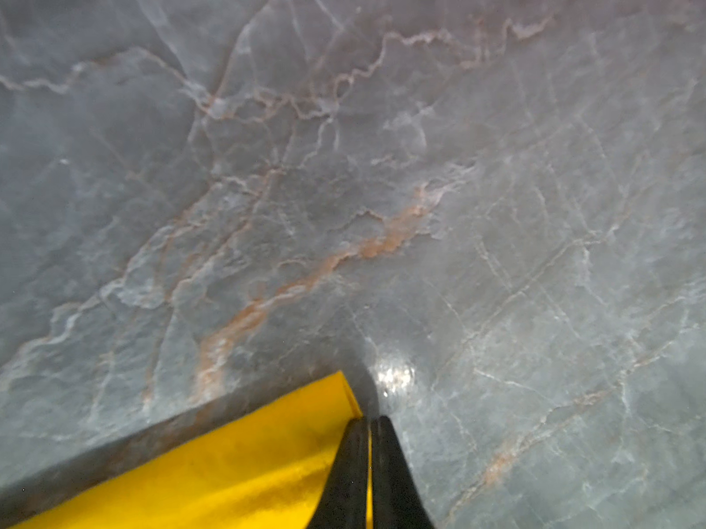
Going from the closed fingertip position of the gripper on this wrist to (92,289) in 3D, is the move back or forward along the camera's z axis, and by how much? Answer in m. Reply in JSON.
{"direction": "back", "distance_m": 0.018}

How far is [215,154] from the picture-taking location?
0.244 feet

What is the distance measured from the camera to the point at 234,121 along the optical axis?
0.073 m

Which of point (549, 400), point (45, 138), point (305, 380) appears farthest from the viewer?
point (549, 400)

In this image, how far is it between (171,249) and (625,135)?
14.1 centimetres

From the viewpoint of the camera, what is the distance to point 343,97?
0.249ft

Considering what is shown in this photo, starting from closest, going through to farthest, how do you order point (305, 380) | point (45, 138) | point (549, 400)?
point (45, 138) → point (305, 380) → point (549, 400)

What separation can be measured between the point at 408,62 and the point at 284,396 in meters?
0.095

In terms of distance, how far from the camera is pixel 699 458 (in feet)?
0.459

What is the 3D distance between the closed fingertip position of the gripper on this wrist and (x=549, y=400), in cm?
7.3

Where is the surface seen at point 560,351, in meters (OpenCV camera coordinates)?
(0.079, 0.031, 0.108)

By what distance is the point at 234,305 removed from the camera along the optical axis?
0.083m

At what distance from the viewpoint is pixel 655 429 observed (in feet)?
0.422

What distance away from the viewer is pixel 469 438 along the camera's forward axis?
10.9 centimetres

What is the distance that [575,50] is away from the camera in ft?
0.273

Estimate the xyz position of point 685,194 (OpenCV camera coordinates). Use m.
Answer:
(0.123, -0.024, 0.102)

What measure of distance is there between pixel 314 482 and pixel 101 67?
11.2 cm

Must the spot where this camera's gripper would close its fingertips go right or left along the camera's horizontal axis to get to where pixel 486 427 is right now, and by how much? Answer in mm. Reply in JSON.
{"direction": "right", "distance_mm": 45}

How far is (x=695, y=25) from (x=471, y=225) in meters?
0.094

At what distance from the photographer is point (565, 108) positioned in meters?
0.087

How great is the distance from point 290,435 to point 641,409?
0.151 meters

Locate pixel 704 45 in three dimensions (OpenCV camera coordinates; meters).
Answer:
(0.115, -0.067, 0.090)

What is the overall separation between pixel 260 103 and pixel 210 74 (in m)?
0.012

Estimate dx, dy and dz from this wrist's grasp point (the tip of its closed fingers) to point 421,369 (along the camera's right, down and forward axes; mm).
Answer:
(17, -17, 4)

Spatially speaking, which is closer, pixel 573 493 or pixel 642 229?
pixel 642 229

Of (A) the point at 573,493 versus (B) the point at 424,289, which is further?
(A) the point at 573,493
